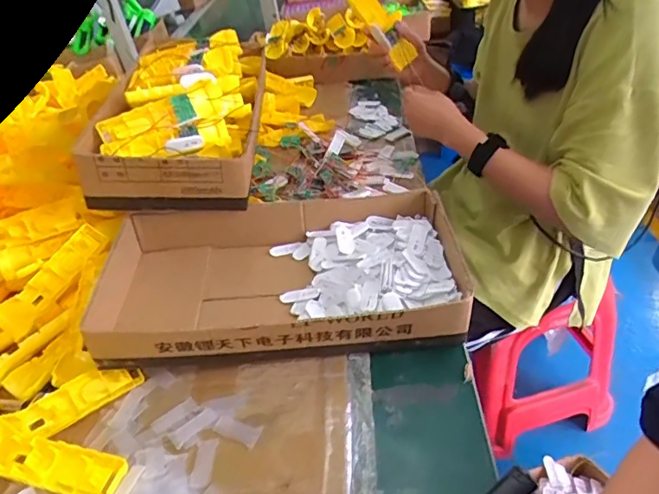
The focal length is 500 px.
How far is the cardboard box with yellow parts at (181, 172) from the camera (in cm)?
76.6
